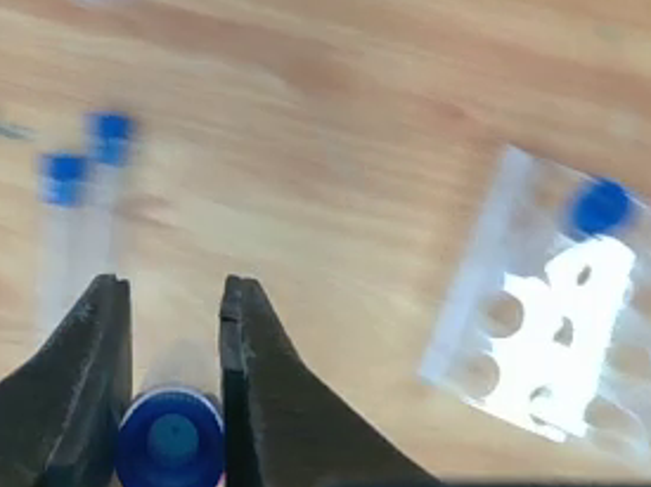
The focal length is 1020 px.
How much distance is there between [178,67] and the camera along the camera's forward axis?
1.132 feet

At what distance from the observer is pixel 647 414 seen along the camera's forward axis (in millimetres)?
335

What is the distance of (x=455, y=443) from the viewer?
1.121ft

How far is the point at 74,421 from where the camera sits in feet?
0.299

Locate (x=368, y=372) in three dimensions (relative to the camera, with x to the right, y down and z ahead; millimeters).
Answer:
(13, 42, 343)

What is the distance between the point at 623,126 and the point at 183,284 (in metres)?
0.153

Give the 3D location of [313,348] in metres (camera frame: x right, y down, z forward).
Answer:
(-0.005, 0.035, 0.345)

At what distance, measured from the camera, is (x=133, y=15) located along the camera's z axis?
34.5 cm

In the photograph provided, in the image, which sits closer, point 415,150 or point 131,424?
point 131,424

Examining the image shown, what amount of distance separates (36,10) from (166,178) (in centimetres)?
7.7

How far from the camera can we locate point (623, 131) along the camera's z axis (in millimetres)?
332

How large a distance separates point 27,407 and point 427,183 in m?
0.255

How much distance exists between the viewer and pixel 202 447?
117 mm

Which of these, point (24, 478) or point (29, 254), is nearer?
point (24, 478)

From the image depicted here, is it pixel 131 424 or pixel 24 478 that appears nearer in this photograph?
pixel 24 478

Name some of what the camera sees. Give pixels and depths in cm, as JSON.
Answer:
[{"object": "blue-capped tube", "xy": [171, 457], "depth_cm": 11.6}]

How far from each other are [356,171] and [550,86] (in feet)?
0.223

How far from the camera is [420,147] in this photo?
338mm
